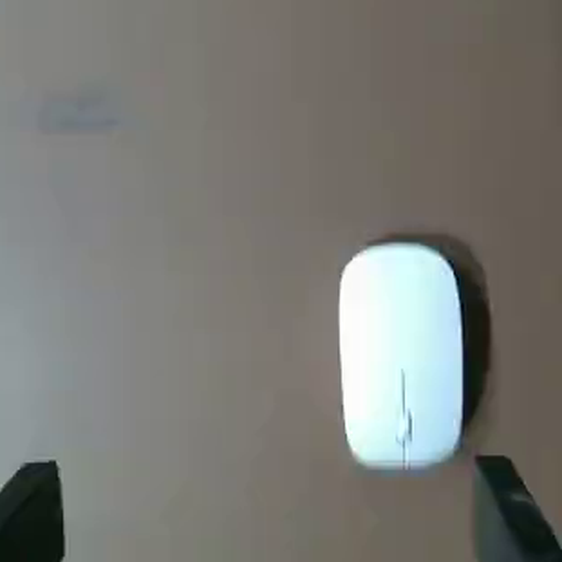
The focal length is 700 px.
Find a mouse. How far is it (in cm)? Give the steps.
Location: (403, 355)
Opposite edges: (401, 243), (401, 468)
Apparent size = 468 - 243 = 225 px
Physical size ≈ 11.3 cm
Distance from the camera = focal length × physical size / apparent size = 700 × 11.3 / 225 = 35.2 cm
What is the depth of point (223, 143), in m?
0.339
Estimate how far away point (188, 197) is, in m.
0.343
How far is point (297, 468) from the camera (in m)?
0.362
